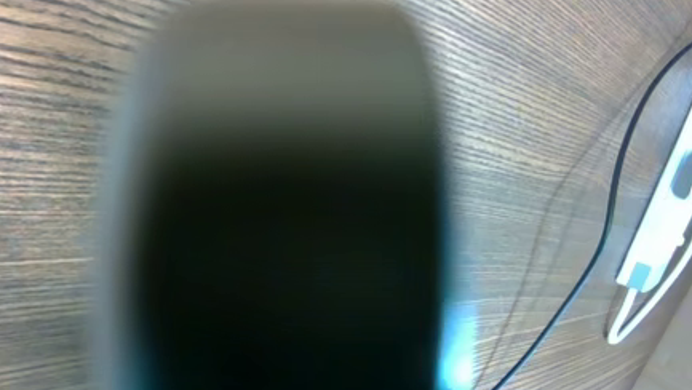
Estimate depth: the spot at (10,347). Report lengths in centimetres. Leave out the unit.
13.7
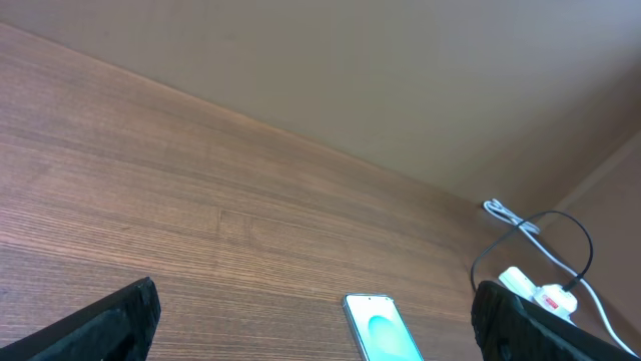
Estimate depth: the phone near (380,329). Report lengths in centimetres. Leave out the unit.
33.3
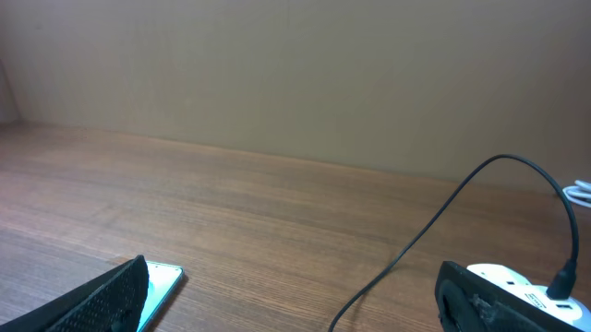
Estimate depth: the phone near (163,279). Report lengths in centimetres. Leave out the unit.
32.1
